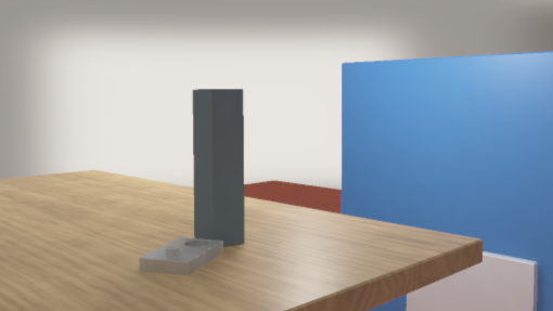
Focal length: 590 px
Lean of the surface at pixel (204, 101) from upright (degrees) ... 0
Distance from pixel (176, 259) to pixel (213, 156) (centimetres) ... 13.6
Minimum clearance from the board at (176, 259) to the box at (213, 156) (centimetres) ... 1.0
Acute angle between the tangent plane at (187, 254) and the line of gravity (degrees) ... 90
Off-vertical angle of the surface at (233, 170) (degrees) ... 0
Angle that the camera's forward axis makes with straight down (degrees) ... 84
